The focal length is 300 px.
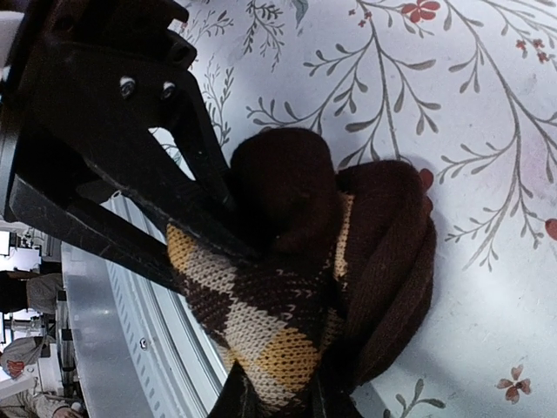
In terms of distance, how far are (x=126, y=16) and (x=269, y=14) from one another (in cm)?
10.6

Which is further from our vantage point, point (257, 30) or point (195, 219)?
point (257, 30)

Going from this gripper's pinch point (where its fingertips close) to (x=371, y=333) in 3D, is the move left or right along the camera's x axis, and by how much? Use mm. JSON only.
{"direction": "right", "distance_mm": 23}

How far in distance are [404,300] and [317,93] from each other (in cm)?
9.0

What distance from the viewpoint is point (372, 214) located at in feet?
0.262

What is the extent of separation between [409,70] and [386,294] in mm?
76

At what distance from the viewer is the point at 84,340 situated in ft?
1.280

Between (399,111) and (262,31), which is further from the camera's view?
(262,31)

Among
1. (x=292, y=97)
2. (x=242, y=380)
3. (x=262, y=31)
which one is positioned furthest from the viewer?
(x=262, y=31)

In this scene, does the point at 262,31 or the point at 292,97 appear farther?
the point at 262,31

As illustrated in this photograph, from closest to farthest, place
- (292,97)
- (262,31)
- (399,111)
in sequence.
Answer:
(399,111), (292,97), (262,31)

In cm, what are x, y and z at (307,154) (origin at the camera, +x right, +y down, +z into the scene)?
(0.8, -1.5, 8.4)

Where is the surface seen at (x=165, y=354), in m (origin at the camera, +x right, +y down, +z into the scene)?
(-0.080, 0.104, 0.181)

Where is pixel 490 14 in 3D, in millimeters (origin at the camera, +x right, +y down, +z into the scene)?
(73, -67, 70)

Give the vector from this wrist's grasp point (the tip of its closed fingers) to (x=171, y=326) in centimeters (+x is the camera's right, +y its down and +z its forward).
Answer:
(-7.4, 2.8, 8.6)

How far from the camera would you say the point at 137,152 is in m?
0.066

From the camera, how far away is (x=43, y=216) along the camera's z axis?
0.072 meters

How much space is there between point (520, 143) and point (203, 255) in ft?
0.317

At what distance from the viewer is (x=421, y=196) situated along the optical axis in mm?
78

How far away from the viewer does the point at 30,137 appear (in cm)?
6.5

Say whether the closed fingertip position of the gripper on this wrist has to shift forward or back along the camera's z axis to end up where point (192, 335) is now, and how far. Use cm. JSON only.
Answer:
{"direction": "forward", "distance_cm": 6.7}

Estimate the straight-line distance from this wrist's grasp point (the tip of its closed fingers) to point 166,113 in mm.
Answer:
98

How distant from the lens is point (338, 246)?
82mm

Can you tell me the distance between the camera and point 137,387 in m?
0.215

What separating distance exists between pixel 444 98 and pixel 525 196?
4.0 centimetres

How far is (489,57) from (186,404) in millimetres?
236

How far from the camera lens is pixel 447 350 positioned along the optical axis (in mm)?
71
